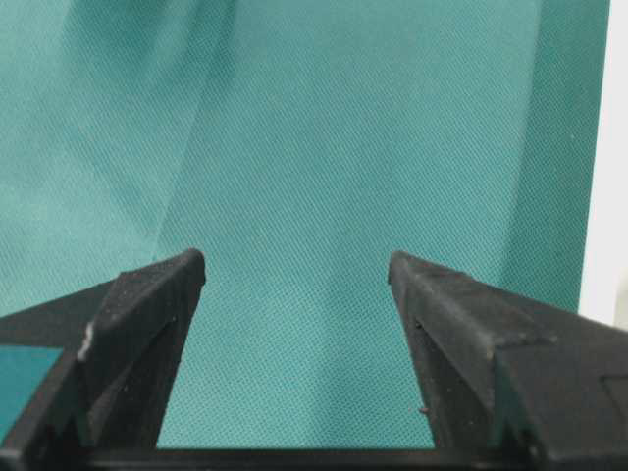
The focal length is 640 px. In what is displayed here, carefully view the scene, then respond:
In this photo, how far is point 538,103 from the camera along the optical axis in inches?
9.96

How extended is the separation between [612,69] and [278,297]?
0.14 m

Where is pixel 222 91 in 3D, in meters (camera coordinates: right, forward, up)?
(-0.034, 0.245, 0.059)

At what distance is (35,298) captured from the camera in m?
0.22

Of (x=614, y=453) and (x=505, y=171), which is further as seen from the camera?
(x=505, y=171)

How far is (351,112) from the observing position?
0.809 feet

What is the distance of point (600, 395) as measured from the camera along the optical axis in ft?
0.26

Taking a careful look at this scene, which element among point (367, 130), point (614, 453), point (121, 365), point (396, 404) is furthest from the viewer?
point (367, 130)

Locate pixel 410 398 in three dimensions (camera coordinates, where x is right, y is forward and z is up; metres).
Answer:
(0.035, 0.223, -0.054)

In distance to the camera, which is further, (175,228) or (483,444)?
(175,228)

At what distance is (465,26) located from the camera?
25.9cm

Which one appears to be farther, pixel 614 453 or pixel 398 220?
pixel 398 220

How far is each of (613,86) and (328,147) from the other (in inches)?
3.95

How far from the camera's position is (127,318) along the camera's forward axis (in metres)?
0.10

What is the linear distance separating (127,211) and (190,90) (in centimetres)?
5.3

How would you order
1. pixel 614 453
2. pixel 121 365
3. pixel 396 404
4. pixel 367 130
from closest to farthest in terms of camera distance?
pixel 614 453
pixel 121 365
pixel 396 404
pixel 367 130

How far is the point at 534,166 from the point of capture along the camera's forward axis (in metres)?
0.25

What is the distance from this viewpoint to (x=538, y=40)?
26.0 centimetres

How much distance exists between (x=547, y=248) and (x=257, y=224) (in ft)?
0.36

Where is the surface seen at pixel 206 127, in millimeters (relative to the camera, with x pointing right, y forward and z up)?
(-39, 241, 44)

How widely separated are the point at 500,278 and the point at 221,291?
103mm

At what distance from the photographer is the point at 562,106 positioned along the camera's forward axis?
253 mm

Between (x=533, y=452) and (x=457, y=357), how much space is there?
2.8 centimetres
